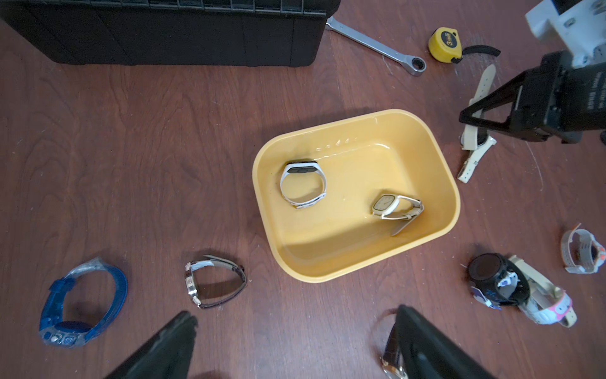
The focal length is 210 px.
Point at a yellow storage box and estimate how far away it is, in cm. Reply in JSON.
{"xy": [262, 203], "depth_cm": 24.7}
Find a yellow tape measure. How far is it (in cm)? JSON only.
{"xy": [442, 44], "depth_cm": 38.3}
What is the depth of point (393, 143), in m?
0.338
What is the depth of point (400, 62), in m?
0.388
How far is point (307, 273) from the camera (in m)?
0.233
